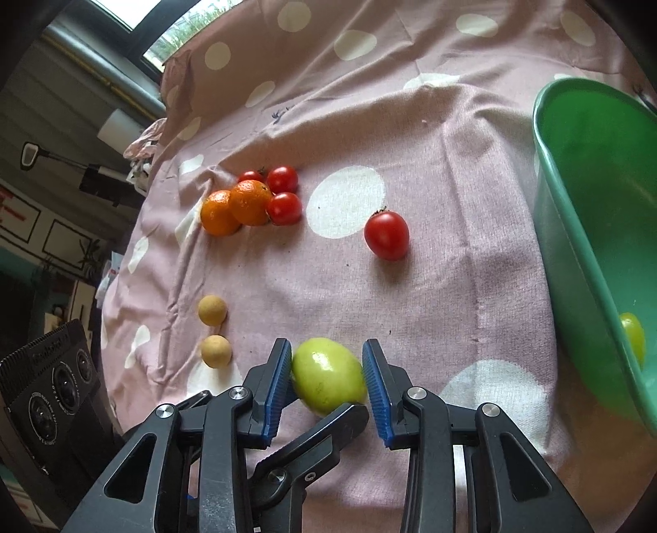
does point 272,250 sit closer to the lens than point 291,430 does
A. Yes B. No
B.
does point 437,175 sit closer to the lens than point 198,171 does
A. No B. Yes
B.
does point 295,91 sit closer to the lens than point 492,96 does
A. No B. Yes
A.
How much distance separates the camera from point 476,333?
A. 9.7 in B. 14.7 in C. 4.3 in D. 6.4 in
C.
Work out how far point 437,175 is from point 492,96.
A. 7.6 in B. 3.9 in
B.
